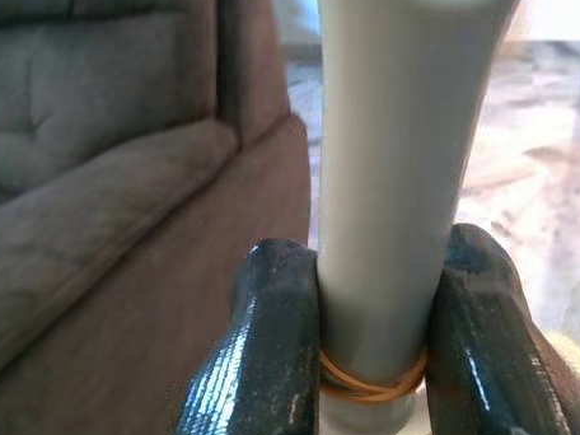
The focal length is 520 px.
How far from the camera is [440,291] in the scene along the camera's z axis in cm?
7.9

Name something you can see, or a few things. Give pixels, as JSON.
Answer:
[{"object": "rubber band", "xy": [379, 393]}]

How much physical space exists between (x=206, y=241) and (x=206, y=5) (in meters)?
0.394

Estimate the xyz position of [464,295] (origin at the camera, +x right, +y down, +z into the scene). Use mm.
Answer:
(26, 12, 76)

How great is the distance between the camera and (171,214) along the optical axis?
837mm

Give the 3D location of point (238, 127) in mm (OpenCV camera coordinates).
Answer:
(-93, -165, 980)

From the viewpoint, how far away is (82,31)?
918 millimetres

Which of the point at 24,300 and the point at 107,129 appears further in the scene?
the point at 107,129

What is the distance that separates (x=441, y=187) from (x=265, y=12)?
1.008 meters

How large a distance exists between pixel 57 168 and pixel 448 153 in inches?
39.99

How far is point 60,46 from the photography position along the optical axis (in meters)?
0.943

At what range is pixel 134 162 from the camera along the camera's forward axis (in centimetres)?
83.8

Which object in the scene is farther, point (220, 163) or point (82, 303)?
point (220, 163)

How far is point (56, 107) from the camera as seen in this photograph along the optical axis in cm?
95.8

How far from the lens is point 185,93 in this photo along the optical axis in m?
0.900

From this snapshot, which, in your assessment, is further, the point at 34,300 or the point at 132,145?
the point at 132,145

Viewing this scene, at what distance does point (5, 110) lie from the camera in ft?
3.417

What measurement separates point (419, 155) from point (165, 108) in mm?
876
